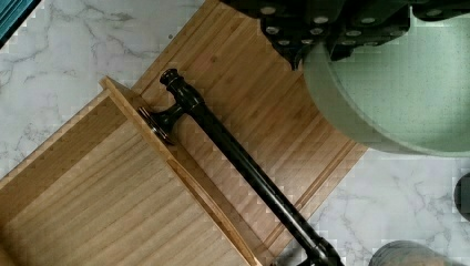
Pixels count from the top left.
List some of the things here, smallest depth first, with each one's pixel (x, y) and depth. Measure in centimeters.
1. wooden drawer: [103, 188], 45.1 cm
2. wooden cutting board: [223, 52], 48.1 cm

